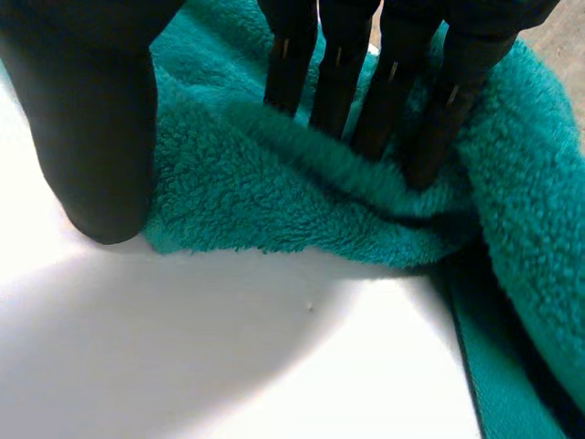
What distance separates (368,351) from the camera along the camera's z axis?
119mm

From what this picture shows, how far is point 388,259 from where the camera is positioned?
0.144 meters

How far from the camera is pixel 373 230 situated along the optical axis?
0.457 feet

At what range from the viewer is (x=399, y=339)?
0.417ft

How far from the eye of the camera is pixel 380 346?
122 millimetres

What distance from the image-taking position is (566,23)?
53.6 cm
